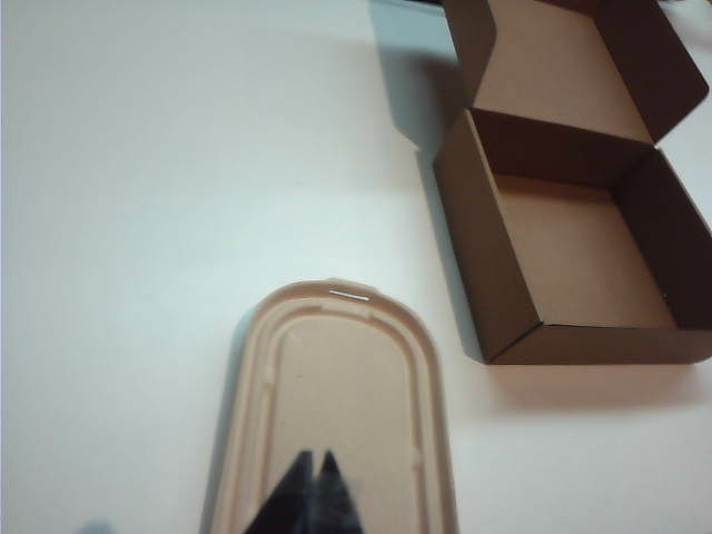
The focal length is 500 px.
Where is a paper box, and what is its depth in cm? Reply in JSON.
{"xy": [572, 238], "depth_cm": 44.3}
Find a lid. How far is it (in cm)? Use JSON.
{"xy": [334, 413], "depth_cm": 28.7}
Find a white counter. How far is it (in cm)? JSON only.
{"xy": [145, 167], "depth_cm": 33.4}
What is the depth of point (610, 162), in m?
0.472
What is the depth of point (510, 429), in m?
0.321
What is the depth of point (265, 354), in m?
0.287
